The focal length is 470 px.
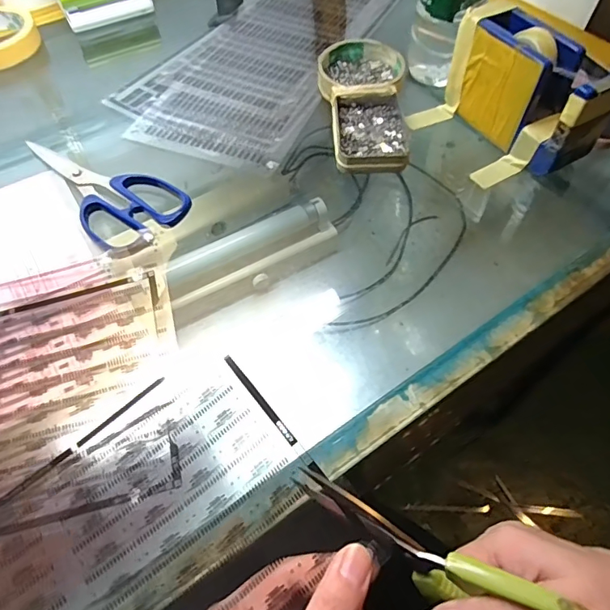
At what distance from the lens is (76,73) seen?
654 mm

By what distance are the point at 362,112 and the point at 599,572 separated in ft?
1.27

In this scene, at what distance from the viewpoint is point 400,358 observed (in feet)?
1.63

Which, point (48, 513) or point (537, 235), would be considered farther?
point (537, 235)

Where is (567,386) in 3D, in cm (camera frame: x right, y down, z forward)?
(57.9, 17.9, 103.4)

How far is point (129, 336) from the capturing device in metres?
0.31

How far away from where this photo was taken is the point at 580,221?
0.61m

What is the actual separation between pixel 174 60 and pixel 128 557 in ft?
1.55

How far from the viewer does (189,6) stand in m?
0.64

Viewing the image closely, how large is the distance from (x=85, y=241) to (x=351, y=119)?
25.8 centimetres

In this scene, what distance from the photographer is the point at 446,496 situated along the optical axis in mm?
1018

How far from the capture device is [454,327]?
0.53 meters

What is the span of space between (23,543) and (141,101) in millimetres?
392

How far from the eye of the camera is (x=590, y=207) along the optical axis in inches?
24.24

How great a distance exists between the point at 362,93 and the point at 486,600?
40.0 cm

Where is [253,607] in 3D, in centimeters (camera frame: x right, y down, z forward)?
(-2.4, 14.3, 22.2)

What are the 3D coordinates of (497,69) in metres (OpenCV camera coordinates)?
(0.156, -0.191, 0.380)

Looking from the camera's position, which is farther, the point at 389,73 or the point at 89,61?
the point at 89,61

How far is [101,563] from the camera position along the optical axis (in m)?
0.24

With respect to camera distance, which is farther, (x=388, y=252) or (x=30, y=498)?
(x=388, y=252)

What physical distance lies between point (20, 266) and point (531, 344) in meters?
1.00

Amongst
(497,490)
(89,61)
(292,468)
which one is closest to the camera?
(292,468)

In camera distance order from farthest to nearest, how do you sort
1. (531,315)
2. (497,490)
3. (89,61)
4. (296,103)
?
(497,490), (89,61), (296,103), (531,315)
